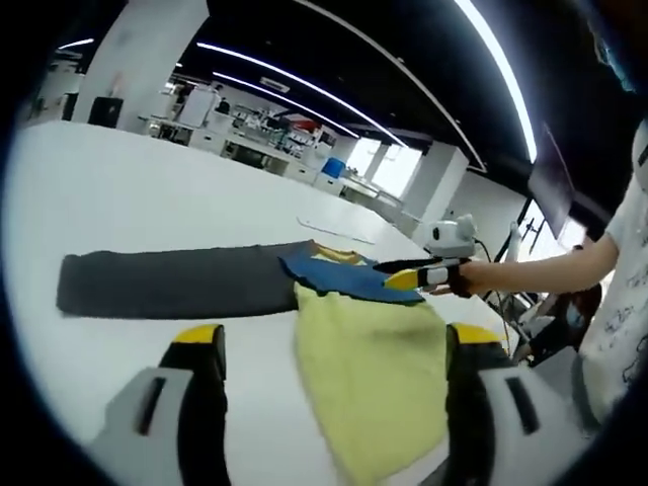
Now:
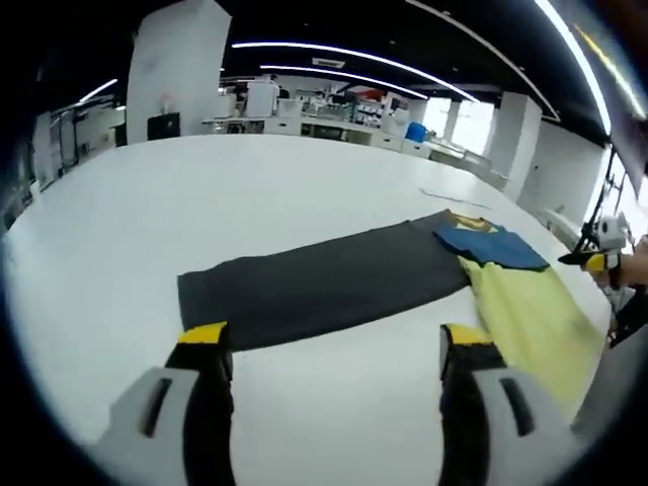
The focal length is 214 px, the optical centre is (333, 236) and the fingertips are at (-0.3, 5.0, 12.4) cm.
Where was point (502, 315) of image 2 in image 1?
[324, 341]
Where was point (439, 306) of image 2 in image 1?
[260, 322]
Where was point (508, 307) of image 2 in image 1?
[337, 335]
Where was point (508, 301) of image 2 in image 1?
[342, 329]
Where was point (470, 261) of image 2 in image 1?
[305, 288]
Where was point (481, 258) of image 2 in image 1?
[321, 287]
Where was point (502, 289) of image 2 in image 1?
[339, 317]
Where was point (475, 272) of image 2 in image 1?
[301, 298]
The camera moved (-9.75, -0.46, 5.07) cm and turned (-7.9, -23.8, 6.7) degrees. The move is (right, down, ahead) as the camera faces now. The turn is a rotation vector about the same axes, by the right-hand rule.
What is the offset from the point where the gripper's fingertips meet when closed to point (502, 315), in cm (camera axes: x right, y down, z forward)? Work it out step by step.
Same point in image 1: (324, 341)
Lens distortion: too large to triangulate
Depth by eye ≈ 17.9 cm
Right of the camera ≈ 19.9 cm
Down from the camera ≈ 9.4 cm
Offset = (right, down, depth) - fingertips = (19.9, 9.4, 17.9) - (-0.3, 5.0, 12.4) = (20.2, 4.4, 5.5) cm
Between the fingers? no
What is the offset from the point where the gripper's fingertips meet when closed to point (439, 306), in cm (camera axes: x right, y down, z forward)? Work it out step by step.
Same point in image 1: (260, 322)
Lens distortion: too large to triangulate
Depth by eye ≈ 19.6 cm
Right of the camera ≈ 11.2 cm
Down from the camera ≈ 7.4 cm
Offset = (right, down, depth) - fingertips = (11.2, 7.4, 19.6) - (-0.3, 5.0, 12.4) = (11.5, 2.4, 7.2) cm
Between the fingers? no
